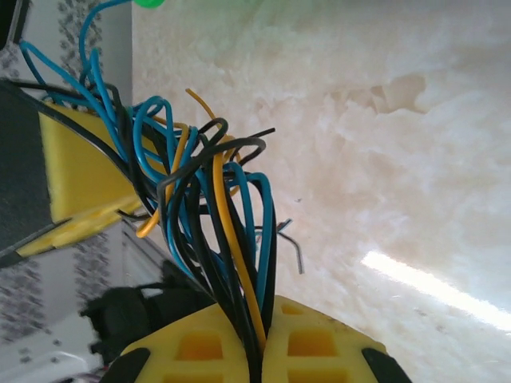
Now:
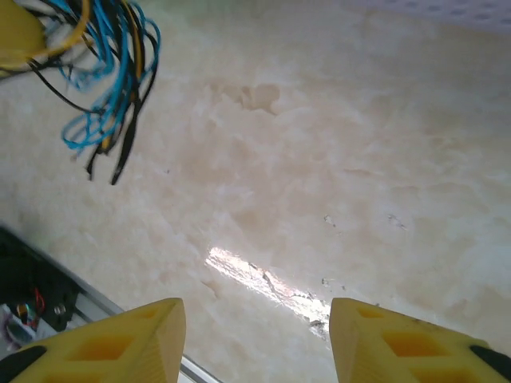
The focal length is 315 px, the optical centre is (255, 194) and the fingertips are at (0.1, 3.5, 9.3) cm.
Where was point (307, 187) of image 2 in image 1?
[493, 206]
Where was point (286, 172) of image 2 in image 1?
[453, 187]
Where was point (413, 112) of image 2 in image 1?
out of view
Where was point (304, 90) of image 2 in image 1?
[465, 68]
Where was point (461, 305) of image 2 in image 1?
out of view
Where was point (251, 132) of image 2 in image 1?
[393, 140]
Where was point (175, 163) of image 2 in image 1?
[305, 190]
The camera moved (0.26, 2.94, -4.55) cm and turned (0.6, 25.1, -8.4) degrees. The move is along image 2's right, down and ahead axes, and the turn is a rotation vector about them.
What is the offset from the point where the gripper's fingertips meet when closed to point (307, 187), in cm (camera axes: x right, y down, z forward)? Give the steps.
Match in image 1: (493, 206)
Lens distortion: small
Corrected for the turn = (493, 206) rotated by (-0.6, -25.1, 8.4) degrees = (319, 226)
Shift in y = 226 − 187 = 39 px
Pixels from centre = 226 − 194 = 32 px
Depth = (focal length × move down − pixels from centre × move ahead) / shift = (315 × 2.94 − 32 × (-4.55)) / 39 = (926.1 − (-145.6)) / 39 = 1071.7 / 39 = 27.5 cm
Right of the camera = (x − centre x) × depth / focal length = (307 − 255) × 27.5 / 315 = 4.5 cm
Down from the camera = (y − centre y) × depth / focal length = (187 − 194) × 27.5 / 315 = -0.6 cm
From the fingertips = (right, down, depth) − fingertips = (4.5, -0.6, 27.5) − (0.1, 3.5, 9.3) = (4.4, -4.1, 18.2) cm
Between the fingers? no
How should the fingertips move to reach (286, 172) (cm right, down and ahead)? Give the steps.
Match in image 1: (453, 187)
Lens distortion: small
Corrected for the turn = (453, 187) rotated by (-0.6, -25.1, 8.4) degrees = (293, 207)
Shift in y = 207 − 172 = 35 px
Pixels from centre = 207 − 194 = 13 px
Depth = (focal length × move down − pixels from centre × move ahead) / shift = (315 × 2.94 − 13 × (-4.55)) / 35 = (926.1 − (-59.15)) / 35 = 985.25 / 35 = 28.1 cm
Right of the camera = (x − centre x) × depth / focal length = (286 − 255) × 28.1 / 315 = 2.8 cm
Down from the camera = (y − centre y) × depth / focal length = (172 − 194) × 28.1 / 315 = -2.0 cm
From the fingertips = (right, down, depth) − fingertips = (2.8, -2.0, 28.1) − (0.1, 3.5, 9.3) = (2.7, -5.5, 18.8) cm
Between the fingers? no
